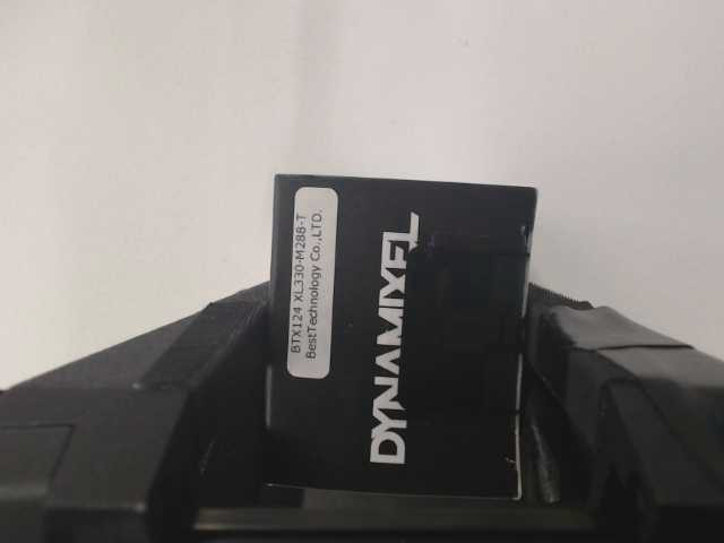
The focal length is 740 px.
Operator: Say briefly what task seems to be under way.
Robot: Gripping a small box
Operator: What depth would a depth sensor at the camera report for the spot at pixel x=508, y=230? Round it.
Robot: 13 centimetres.
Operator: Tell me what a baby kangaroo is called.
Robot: A baby kangaroo is called a joey.
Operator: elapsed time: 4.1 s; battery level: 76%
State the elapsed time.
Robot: The elapsed time is 4.1 s.
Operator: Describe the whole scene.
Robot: A black box with white lettering and a white label sits between two dark gripper fingers. The lettering runs sideways up the box. Behind it is a plain, pale surface.
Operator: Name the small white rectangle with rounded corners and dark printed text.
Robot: A product label
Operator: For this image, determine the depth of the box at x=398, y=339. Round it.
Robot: 13 centimetres.
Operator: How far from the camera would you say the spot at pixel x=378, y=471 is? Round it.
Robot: 13 centimetres.
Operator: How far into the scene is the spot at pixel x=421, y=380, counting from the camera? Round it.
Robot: 13 centimetres.
